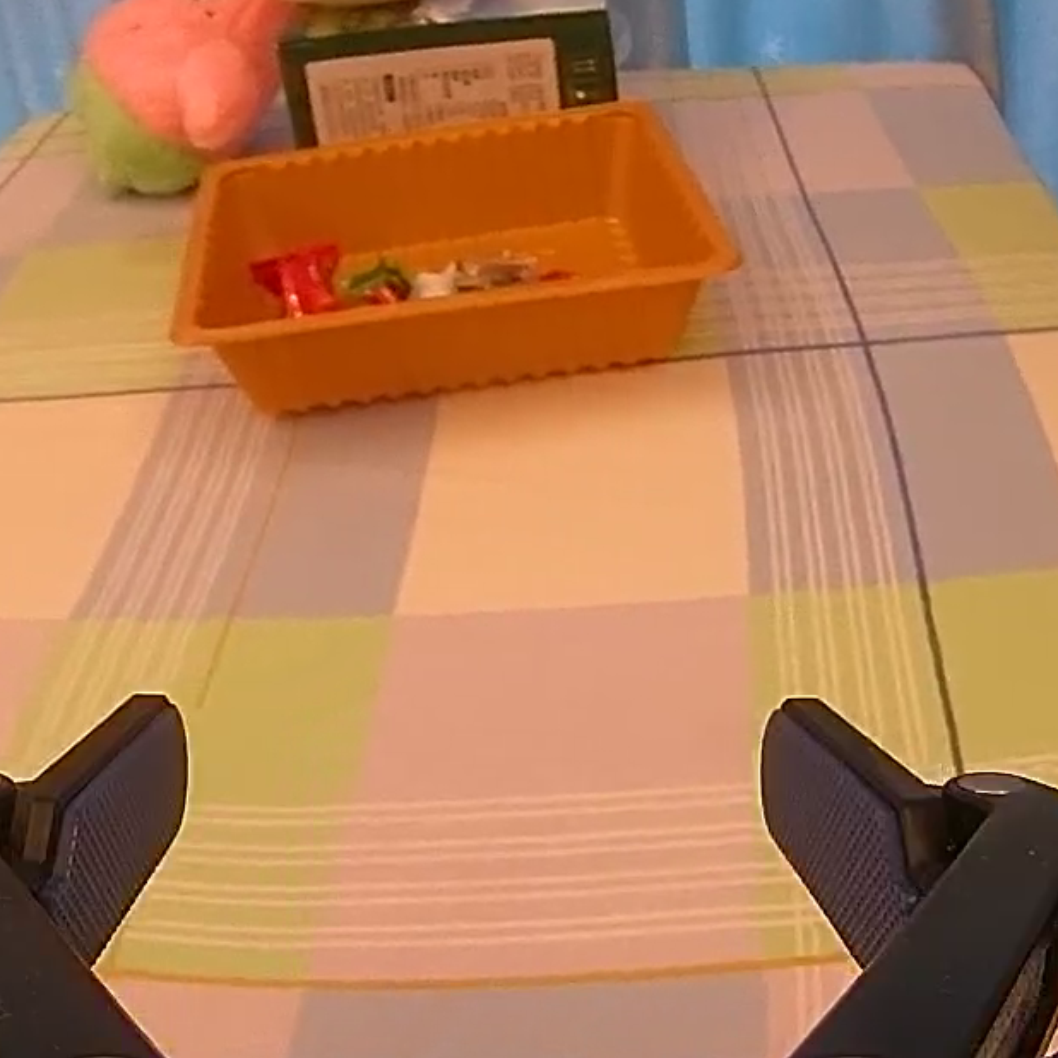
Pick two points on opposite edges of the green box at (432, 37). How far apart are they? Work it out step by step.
Real size ≈ 20.2 cm
Opposite edges: (282, 66), (605, 4)
Size in the image = √((605 - 282)² + (66 - 4)²) = 329 px
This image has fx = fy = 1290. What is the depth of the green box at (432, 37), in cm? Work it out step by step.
Depth = focal length · real size / size in the image = 1290 · 20.2 / 329 = 79.2 cm
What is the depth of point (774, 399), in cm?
62.3
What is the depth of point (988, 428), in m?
0.583
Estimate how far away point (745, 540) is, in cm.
54.6
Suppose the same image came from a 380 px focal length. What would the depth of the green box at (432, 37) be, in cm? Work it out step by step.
Depth = focal length · real size / size in the image = 380 · 20.2 / 329 = 23.3 cm
